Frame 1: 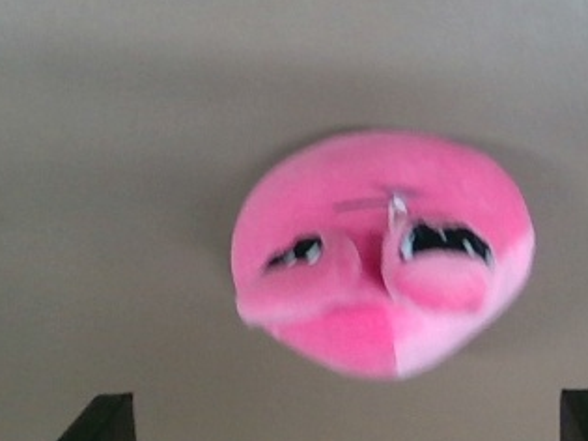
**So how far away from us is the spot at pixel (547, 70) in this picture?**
It's about 18.4 inches away.

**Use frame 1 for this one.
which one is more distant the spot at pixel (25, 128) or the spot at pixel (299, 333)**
It's the spot at pixel (25, 128).

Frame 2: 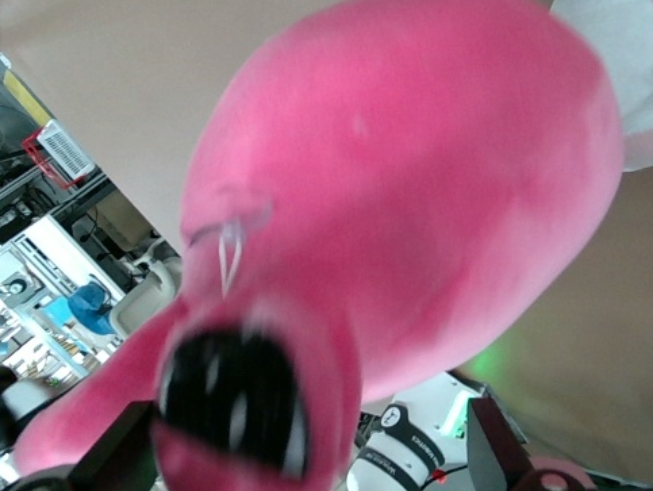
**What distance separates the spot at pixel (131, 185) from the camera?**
The camera is 48.7 inches from the spot at pixel (131, 185).

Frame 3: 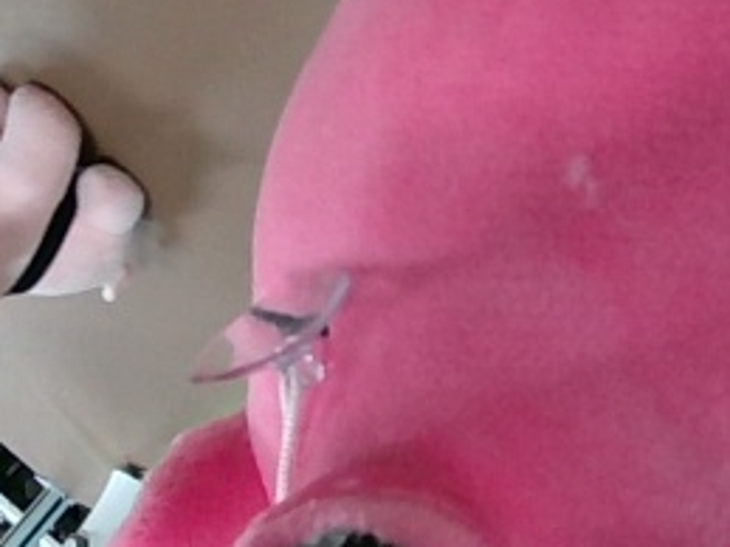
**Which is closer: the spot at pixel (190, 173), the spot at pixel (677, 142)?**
Closer: the spot at pixel (677, 142)

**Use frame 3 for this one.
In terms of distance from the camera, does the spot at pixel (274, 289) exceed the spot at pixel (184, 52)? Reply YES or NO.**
NO

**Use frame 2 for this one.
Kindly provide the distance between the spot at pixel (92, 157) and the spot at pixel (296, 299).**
Best guess: 50.2 inches.

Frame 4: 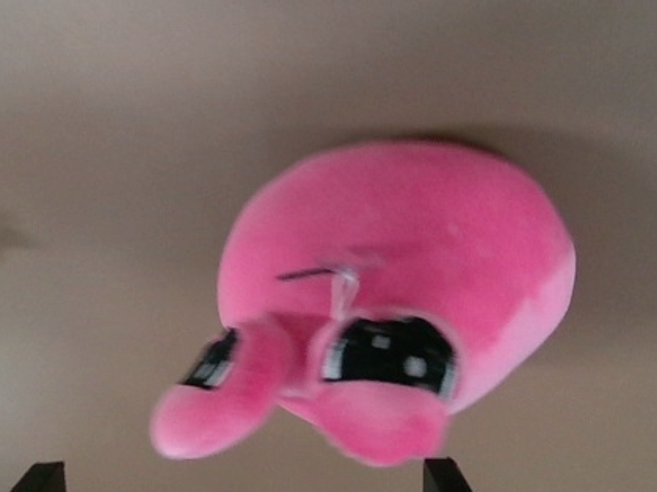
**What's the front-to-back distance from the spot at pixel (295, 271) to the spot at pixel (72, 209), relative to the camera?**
My estimate is 8.5 inches.

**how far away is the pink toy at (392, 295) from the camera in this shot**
Roughly 9.4 inches.

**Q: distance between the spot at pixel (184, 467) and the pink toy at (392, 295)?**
~18.2 inches

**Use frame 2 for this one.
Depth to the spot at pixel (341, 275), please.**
About 5.8 inches.

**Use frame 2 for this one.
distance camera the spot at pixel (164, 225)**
It's about 50.5 inches away.

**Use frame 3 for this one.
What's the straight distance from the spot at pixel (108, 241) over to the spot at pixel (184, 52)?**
Straight line: 6.5 inches.

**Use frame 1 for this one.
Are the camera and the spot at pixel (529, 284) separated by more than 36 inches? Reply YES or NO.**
NO

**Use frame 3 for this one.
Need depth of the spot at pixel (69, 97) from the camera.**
It's about 22.6 inches away.

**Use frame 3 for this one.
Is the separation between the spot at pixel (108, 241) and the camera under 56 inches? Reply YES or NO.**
YES

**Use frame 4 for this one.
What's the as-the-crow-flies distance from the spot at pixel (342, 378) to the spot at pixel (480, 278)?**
That's roughly 3.0 inches.

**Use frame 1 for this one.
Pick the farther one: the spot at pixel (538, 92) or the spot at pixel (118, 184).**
The spot at pixel (118, 184), I'd say.

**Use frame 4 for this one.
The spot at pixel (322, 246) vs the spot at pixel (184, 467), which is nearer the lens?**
The spot at pixel (322, 246) sits closer.

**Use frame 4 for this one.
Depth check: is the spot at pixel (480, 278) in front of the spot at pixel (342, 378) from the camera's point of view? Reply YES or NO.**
NO

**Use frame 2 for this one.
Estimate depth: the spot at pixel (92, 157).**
49.9 inches or so.

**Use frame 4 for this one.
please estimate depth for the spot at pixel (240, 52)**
The camera is 14.2 inches from the spot at pixel (240, 52).

